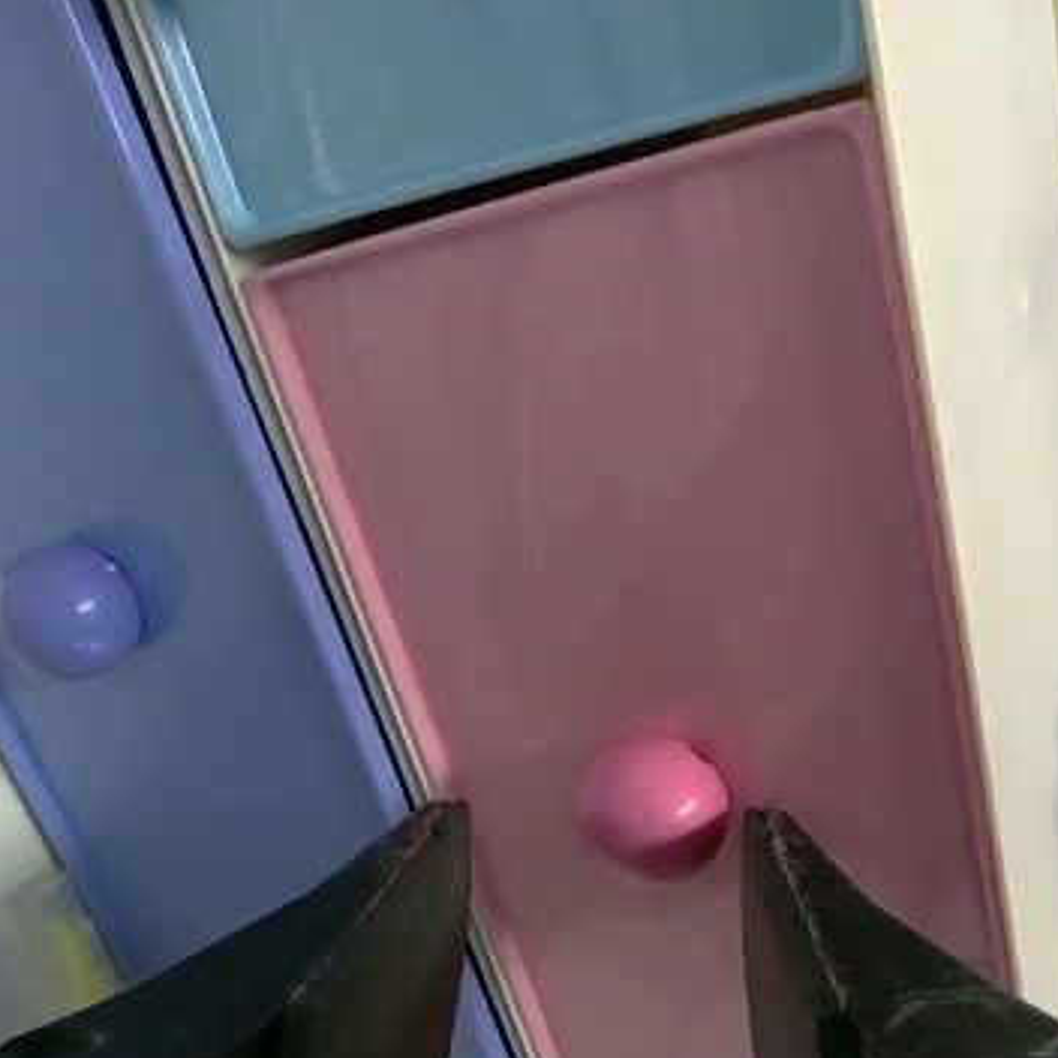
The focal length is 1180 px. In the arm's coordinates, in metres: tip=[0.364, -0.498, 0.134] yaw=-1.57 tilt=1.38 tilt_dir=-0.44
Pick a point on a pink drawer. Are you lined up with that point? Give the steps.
Pink drawer: at (611, 428)
Spot straight below the gripper: (602, 835)
Gap right in the picture: about -0.028 m
Gap up in the picture: about 0.040 m
Picture right, in the arm's axes = (cos(yaw), sin(yaw)) = (cos(-1.57), sin(-1.57)) = (0.001, -1.000)
Picture up, in the arm's axes = (-sin(yaw), cos(yaw)) = (1.000, 0.001)
Move = gap right * picture right + gap up * picture up = -0.028 * (0.001, -1.000) + 0.040 * (1.000, 0.001) = (0.040, 0.028) m
Target = tip + move = (0.364, -0.498) + (0.040, 0.028) = (0.404, -0.470) m
Distance to move = sqrt(0.040^2 + 0.028^2) = 0.049 m
Lined up (within 0.02 m)? 0.049 >= 0.02, so no
